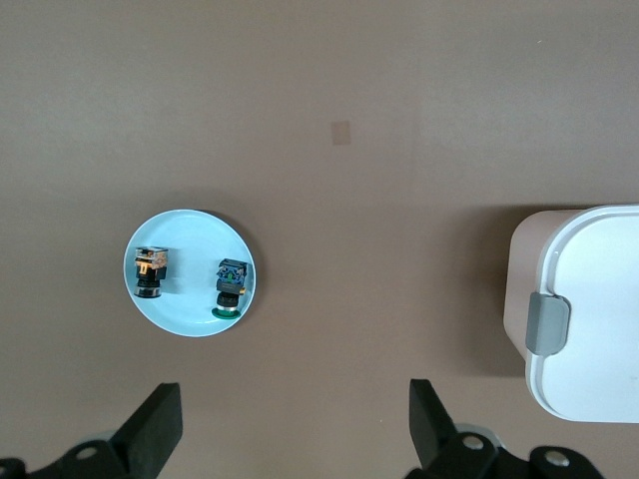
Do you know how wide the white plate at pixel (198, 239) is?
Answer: I'd say 17.9 cm.
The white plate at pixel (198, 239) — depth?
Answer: Estimated at 53.0 cm.
